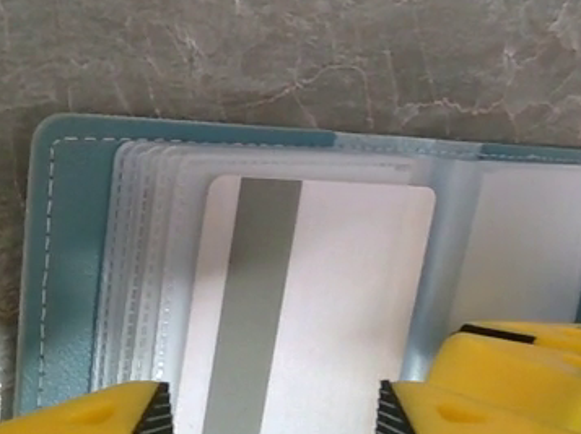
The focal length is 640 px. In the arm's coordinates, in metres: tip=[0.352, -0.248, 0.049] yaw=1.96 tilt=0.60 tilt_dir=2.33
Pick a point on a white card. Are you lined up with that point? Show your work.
White card: pixel (314, 319)
Where the gripper would land if lowered vertically: (205, 347)
Offset right in the image ~ 0.023 m
Offset up in the image ~ -0.002 m
Image right, in the arm's axes = (cos(yaw), sin(yaw)) = (cos(1.96), sin(1.96)) = (-0.379, 0.925)
Image up, in the arm's axes = (-sin(yaw), cos(yaw)) = (-0.925, -0.379)
Move = offset right * image right + offset up * image up = 0.023 * (-0.379, 0.925) + (-0.002) * (-0.925, -0.379) = (-0.007, 0.022) m
Goal = tip + move = (0.352, -0.248) + (-0.007, 0.022) = (0.345, -0.226) m
Length of the move = sqrt((-0.007)**2 + 0.022**2) = 0.023 m
Lined up (within 0.02 m)? 0.023 >= 0.02, so no
